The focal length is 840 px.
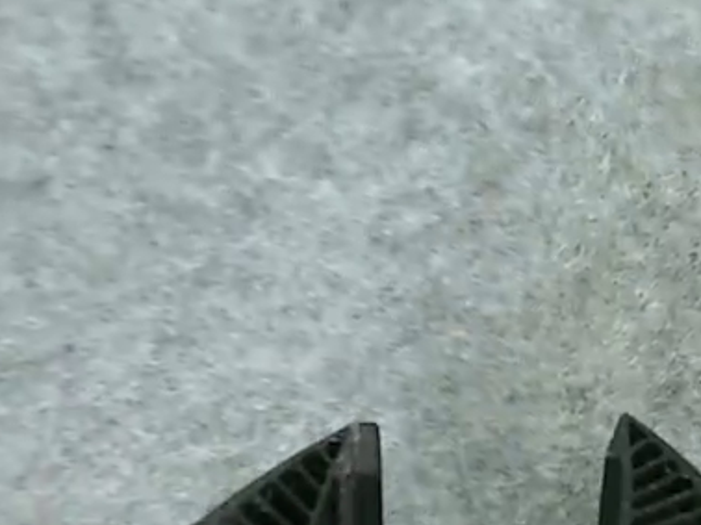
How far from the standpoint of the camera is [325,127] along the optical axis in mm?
138

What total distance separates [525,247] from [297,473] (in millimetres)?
55

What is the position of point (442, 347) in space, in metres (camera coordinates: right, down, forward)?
(0.016, 0.015, 0.144)

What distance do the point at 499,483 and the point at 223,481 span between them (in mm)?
49

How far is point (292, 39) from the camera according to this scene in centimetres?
13.6

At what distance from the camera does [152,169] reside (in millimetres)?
138

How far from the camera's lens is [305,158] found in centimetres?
13.9

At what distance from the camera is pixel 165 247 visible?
0.460ft

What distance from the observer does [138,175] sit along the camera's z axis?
5.45 inches

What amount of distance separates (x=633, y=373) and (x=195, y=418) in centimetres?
7.7

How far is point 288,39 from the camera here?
0.136 metres

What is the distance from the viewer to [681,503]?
0.103 meters

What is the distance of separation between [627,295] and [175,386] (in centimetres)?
7.9

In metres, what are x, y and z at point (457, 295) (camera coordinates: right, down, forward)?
(0.018, 0.006, 0.142)

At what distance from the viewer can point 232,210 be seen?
0.140 m

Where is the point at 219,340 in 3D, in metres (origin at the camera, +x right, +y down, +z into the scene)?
(-0.022, 0.013, 0.142)

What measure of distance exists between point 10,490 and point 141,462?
0.022 meters

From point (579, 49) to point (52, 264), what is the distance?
0.092 metres
